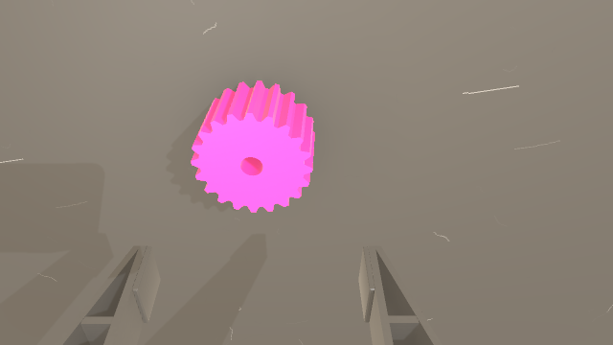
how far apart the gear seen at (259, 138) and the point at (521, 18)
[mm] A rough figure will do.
90 mm
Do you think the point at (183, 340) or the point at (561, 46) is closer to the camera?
the point at (561, 46)
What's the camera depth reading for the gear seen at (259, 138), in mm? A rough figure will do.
150 mm
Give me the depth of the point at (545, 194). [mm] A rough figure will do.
186 mm
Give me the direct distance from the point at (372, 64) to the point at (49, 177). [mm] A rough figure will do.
139 mm
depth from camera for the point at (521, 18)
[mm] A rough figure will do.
146 mm
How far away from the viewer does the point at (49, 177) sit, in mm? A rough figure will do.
193 mm
